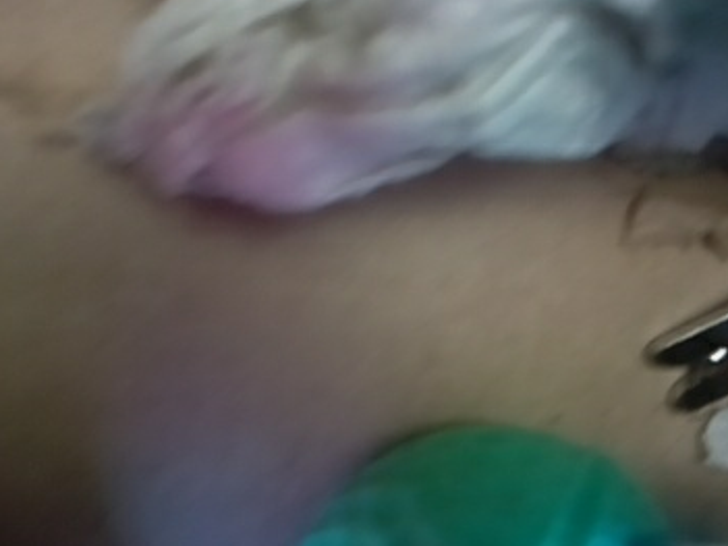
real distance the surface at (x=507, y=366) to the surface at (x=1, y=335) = 51 mm
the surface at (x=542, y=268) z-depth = 73 mm
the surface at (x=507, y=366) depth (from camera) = 73 mm
